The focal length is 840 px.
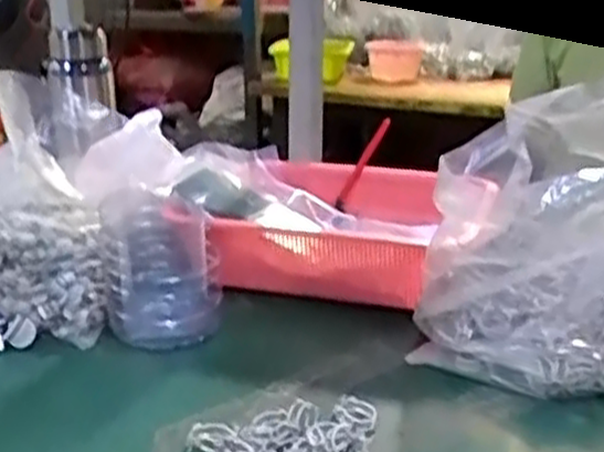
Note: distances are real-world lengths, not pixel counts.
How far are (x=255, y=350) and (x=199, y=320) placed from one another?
0.179 ft

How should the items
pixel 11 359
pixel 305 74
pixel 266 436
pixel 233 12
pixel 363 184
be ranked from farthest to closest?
pixel 233 12
pixel 363 184
pixel 305 74
pixel 11 359
pixel 266 436

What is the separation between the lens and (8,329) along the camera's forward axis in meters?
0.702

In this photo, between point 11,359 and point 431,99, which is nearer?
point 11,359

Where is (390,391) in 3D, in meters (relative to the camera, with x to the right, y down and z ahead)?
(0.065, 0.122, 0.617)

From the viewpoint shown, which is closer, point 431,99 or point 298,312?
point 298,312

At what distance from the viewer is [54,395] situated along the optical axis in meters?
0.633

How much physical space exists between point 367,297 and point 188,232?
0.170m

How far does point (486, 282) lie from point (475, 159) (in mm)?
121

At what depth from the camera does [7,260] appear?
698mm

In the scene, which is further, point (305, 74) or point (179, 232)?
point (305, 74)

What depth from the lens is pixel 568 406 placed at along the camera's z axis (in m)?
0.601

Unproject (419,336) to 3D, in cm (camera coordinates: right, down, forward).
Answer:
(9.3, 8.8, 67.0)

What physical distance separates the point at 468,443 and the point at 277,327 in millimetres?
220

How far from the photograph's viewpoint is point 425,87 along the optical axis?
65.73 inches

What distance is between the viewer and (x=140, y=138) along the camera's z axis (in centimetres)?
78.1

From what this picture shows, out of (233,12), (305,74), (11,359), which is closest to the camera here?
(11,359)

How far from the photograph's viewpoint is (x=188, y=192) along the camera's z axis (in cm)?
78.3

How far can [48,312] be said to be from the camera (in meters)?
0.703

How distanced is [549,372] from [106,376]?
33.6 cm

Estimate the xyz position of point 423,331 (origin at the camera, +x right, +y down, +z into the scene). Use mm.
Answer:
(97, 84, 672)

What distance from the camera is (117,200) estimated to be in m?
0.720

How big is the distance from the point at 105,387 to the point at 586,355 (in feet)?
1.173
